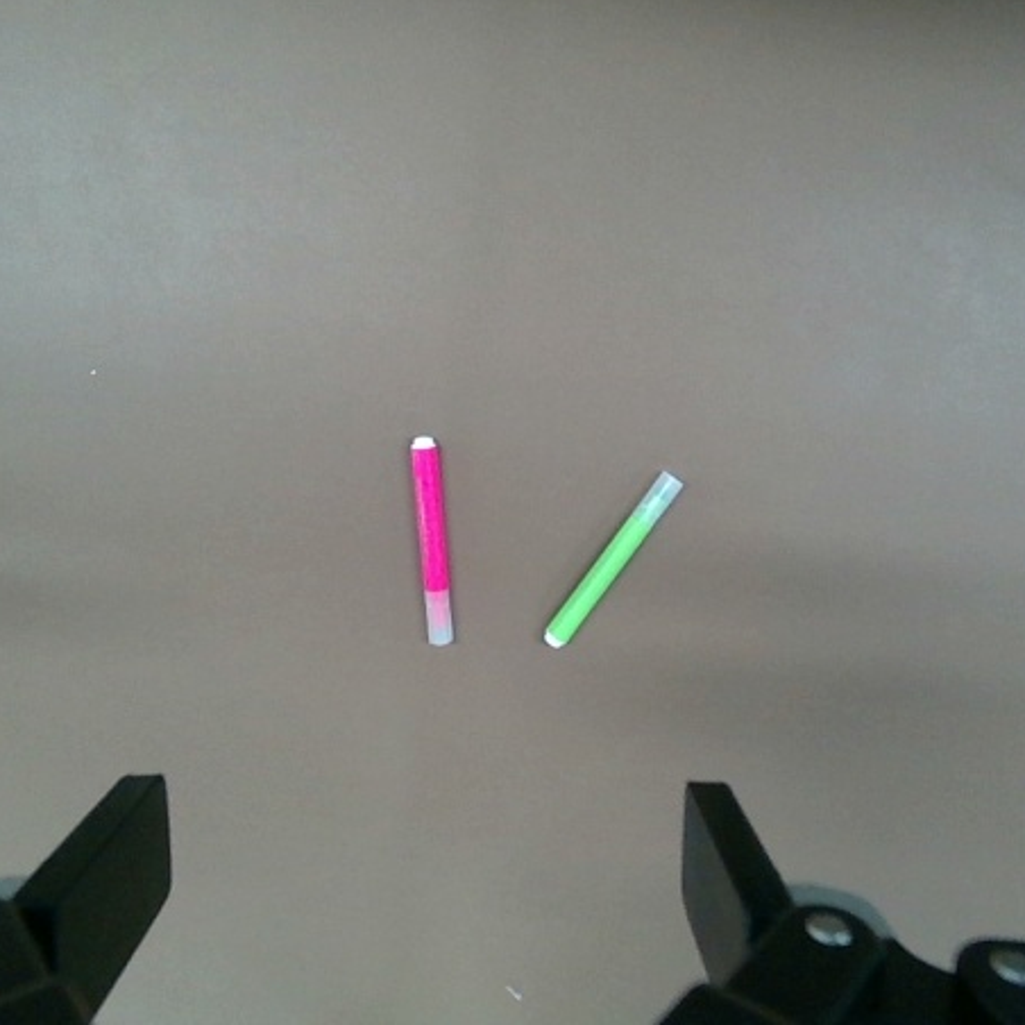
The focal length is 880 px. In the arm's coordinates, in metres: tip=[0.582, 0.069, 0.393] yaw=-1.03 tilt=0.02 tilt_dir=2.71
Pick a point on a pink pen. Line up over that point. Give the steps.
Pink pen: pixel (425, 447)
Going straight down, the gripper lands at: (478, 500)
Error right in the picture ≈ -0.033 m
Error up in the picture ≈ 0.034 m
Picture right, in the arm's axes = (cos(yaw), sin(yaw)) = (cos(-1.03), sin(-1.03)) = (0.515, -0.857)
Picture up, in the arm's axes = (-sin(yaw), cos(yaw)) = (0.857, 0.515)
Move = error right × picture right + error up × picture up = -0.033 × (0.515, -0.857) + 0.034 × (0.857, 0.515) = (0.012, 0.046) m
Target = tip + move = (0.582, 0.069) + (0.012, 0.046) = (0.594, 0.115) m
Distance to move = √(0.012² + 0.046²) = 0.048 m
Lined up before the move (within 0.02 m)? 0.048 ≥ 0.02, so no
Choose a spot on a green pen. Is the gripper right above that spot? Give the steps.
Green pen: pixel (661, 493)
Going straight down, the gripper lands at: (478, 500)
Error right in the picture ≈ 0.114 m
Error up in the picture ≈ 0.004 m
Picture right, in the arm's axes = (cos(yaw), sin(yaw)) = (cos(-1.03), sin(-1.03)) = (0.515, -0.857)
Picture up, in the arm's axes = (-sin(yaw), cos(yaw)) = (0.857, 0.515)
Move = error right × picture right + error up × picture up = 0.114 × (0.515, -0.857) + 0.004 × (0.857, 0.515) = (0.062, -0.096) m
Target = tip + move = (0.582, 0.069) + (0.062, -0.096) = (0.644, -0.027) m
Distance to move = √(0.062² + (-0.096)²) = 0.114 m
Lined up (within 0.02 m)? 0.114 ≥ 0.02, so no
